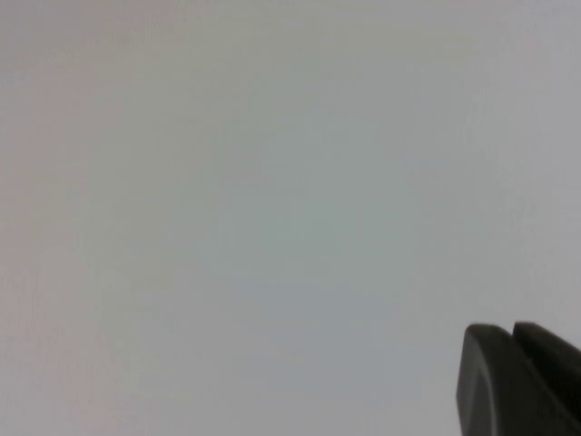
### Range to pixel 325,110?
Roughly 36 centimetres.

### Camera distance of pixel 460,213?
Roughly 36 centimetres.

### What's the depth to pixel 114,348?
Roughly 36 centimetres.

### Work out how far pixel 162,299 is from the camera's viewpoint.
Roughly 36 centimetres.

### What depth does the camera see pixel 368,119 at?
Roughly 36 centimetres.

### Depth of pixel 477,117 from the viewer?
Roughly 36 centimetres.

